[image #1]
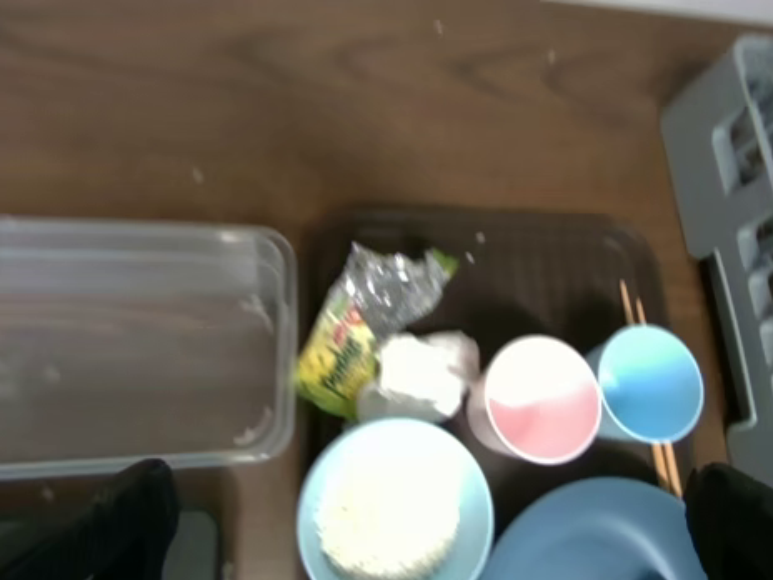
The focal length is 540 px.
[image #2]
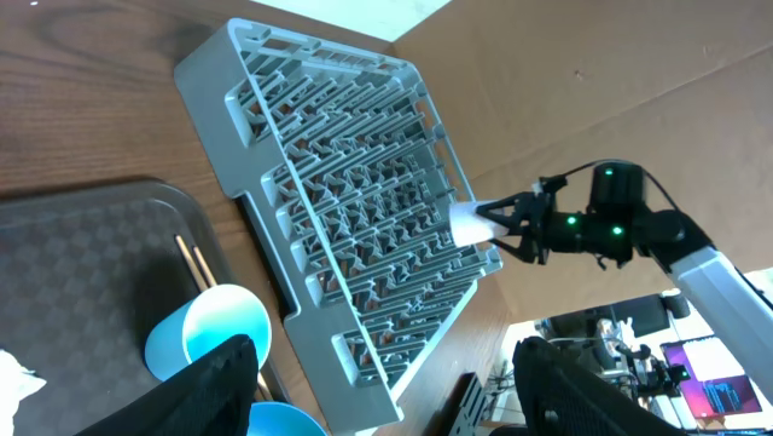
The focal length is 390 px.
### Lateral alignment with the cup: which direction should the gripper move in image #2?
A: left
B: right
A

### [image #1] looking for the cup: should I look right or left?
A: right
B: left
A

